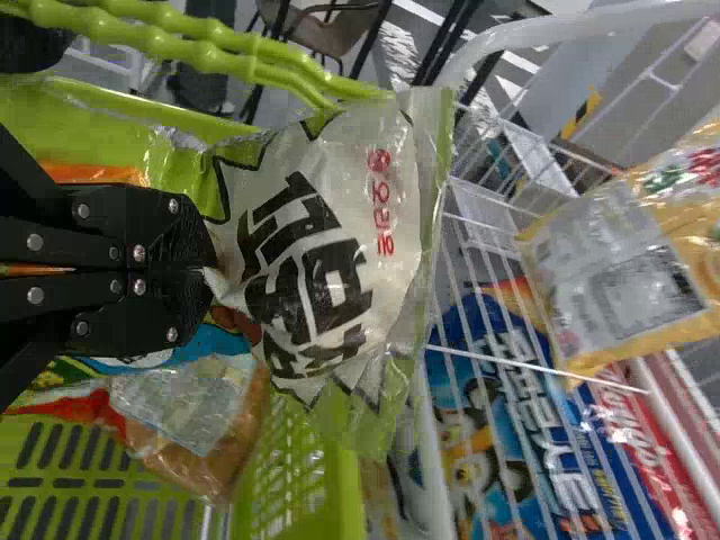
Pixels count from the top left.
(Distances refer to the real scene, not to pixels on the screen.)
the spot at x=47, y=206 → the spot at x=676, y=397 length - 47.1 cm
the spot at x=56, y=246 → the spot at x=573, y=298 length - 37.9 cm
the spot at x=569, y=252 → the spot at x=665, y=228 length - 7.5 cm
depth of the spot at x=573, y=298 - 38.2 cm
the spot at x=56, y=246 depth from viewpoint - 10.0 cm
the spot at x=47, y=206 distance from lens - 10.3 cm
